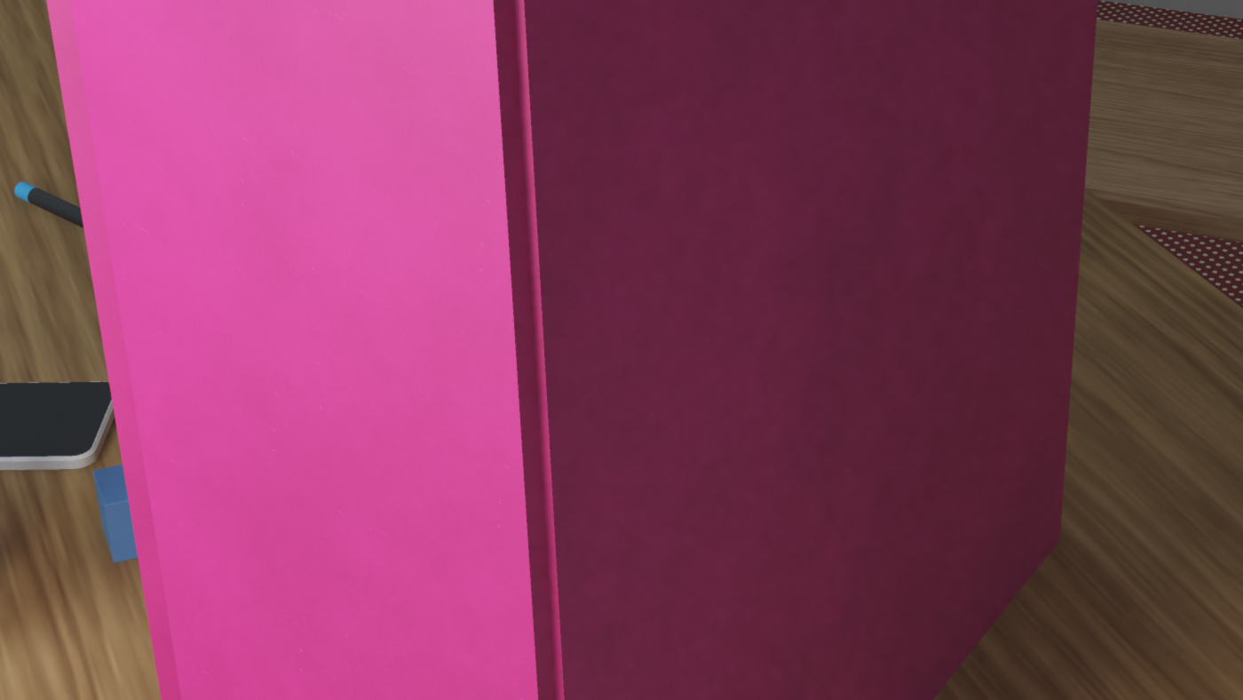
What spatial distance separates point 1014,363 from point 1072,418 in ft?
0.718

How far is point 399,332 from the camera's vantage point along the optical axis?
0.677m

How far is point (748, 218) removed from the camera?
75.1cm

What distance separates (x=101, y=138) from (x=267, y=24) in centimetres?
8.6

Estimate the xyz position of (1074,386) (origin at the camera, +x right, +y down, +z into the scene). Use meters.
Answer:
(0.236, 0.019, 1.235)

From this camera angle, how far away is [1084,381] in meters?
1.239

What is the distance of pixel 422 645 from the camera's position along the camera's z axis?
0.733m

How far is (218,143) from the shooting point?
26.85 inches

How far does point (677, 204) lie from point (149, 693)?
44.2 centimetres

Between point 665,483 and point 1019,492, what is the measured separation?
1.124 feet

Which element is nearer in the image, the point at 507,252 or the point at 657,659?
the point at 507,252

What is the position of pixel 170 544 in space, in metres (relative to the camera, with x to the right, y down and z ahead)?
(-0.148, 0.064, 0.780)

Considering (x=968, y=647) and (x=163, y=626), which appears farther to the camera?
(x=968, y=647)

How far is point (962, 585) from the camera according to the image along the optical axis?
101.2 centimetres

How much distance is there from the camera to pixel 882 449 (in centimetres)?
89.6

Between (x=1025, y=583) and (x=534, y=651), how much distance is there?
0.433 meters

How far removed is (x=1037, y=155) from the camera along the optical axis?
963 millimetres

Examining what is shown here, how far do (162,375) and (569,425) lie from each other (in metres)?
0.142

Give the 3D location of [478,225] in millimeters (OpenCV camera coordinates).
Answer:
(-39, -34, 641)

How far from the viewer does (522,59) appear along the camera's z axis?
619mm

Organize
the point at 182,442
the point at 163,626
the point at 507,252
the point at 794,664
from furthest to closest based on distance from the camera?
1. the point at 794,664
2. the point at 163,626
3. the point at 182,442
4. the point at 507,252

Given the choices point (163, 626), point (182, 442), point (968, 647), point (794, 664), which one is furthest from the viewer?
point (968, 647)
